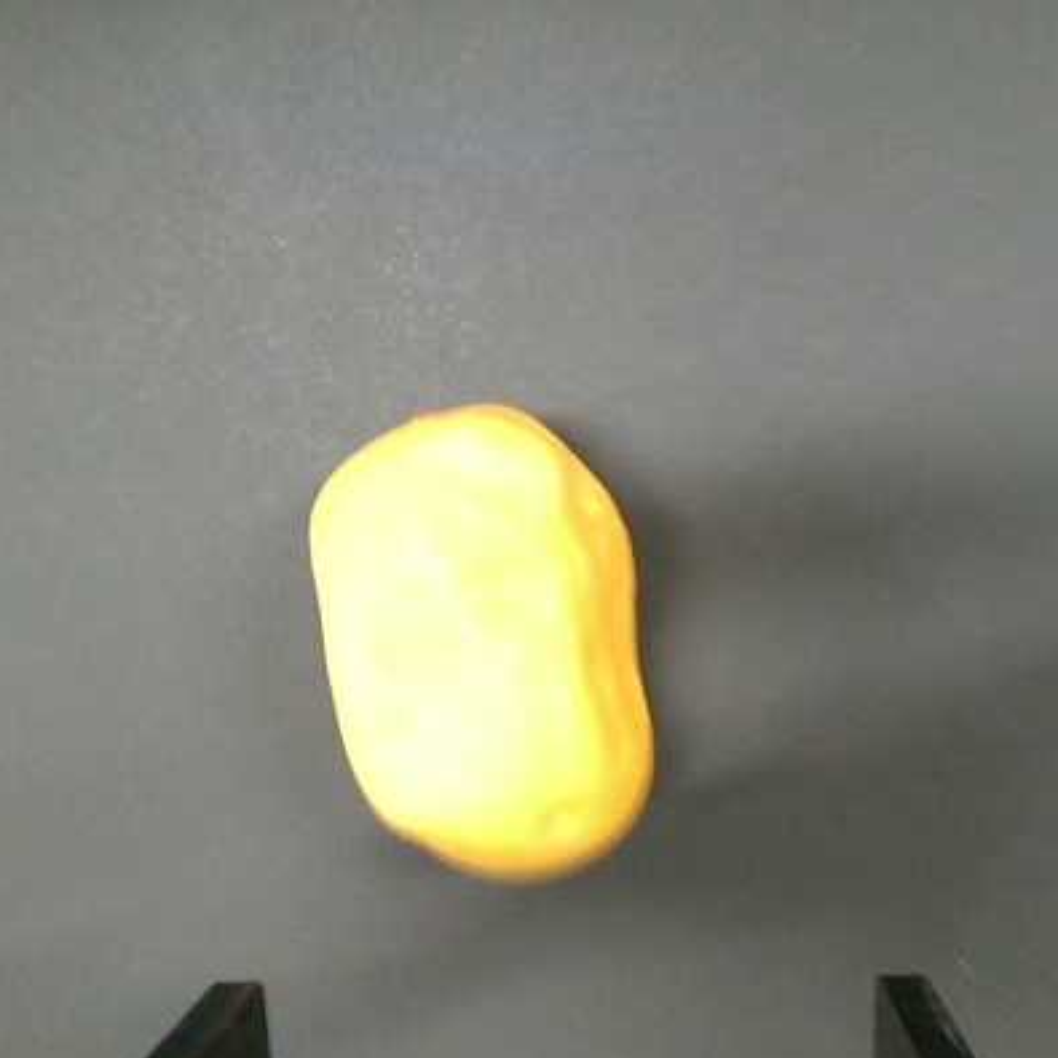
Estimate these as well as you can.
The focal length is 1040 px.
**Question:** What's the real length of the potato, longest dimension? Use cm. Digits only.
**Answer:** 8.9

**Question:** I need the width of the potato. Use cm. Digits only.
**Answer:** 5.8

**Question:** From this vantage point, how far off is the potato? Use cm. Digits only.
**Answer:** 18.2

